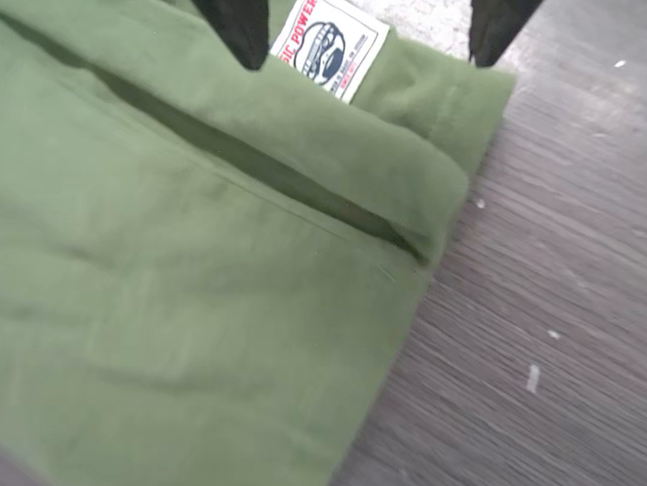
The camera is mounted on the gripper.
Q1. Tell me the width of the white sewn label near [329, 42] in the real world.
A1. 4.0 cm

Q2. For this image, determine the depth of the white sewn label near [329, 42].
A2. 16.0 cm

